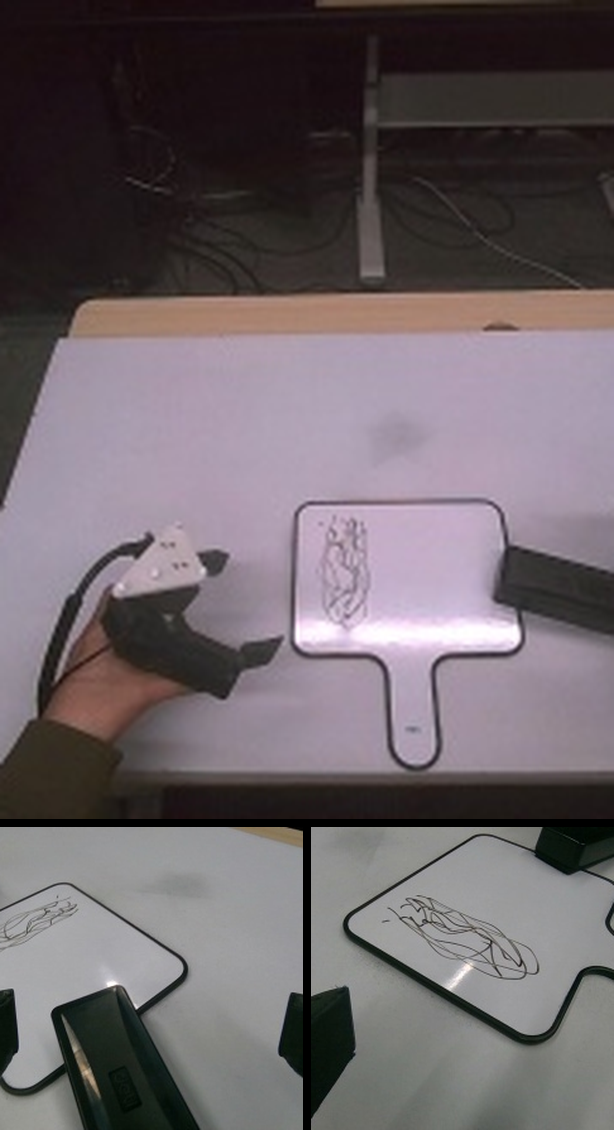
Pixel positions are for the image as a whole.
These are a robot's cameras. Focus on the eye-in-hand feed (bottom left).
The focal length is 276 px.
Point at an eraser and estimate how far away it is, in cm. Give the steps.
Pixel: (118, 1067)
Opposite edges: (75, 1094), (158, 1053)
Apparent span = sqrt((158 - 75)**2 + (1094 - 1053)**2) = 93 px
True span ~ 4.7 cm
Depth = focal length * true span / apparent span = 276 * 4.7 / 93 = 13.9 cm
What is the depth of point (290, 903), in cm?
26.6
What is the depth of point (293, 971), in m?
0.211
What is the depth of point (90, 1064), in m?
0.144
